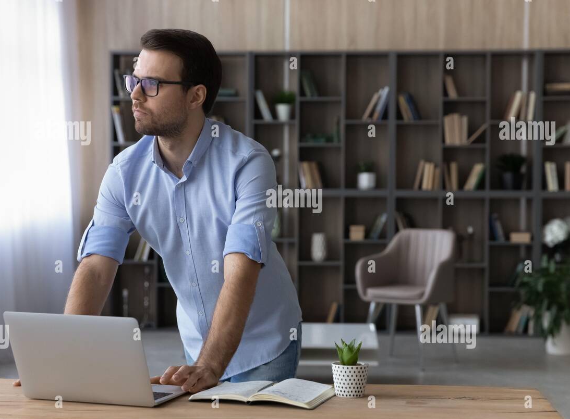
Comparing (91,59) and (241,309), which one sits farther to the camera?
(91,59)

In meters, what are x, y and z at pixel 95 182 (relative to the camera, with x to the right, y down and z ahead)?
(-1.78, -0.25, 6.86)

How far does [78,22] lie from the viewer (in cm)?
686

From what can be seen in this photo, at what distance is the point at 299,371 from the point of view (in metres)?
4.84

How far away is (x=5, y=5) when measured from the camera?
5285mm

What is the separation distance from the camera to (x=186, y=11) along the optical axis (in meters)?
6.79

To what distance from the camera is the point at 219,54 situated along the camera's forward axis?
21.0 feet

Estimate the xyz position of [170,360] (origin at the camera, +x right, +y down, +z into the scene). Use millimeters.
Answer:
(-829, 1100, 5272)

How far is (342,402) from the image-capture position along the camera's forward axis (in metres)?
1.56

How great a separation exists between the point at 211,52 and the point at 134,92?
23cm

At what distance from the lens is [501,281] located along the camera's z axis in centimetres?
655

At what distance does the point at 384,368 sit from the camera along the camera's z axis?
5.05 metres

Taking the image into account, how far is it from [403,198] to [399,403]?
524cm

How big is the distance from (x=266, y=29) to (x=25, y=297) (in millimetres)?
3159

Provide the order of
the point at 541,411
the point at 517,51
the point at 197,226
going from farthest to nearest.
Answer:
the point at 517,51 → the point at 197,226 → the point at 541,411

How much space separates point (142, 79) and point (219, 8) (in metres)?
5.30

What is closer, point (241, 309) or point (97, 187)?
point (241, 309)

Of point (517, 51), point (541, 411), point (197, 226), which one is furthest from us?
point (517, 51)

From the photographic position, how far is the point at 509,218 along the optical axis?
6.53m

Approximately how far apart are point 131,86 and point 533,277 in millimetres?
4538

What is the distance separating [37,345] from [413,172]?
5.46m

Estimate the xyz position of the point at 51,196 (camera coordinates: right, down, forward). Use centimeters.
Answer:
(-189, -11, 591)
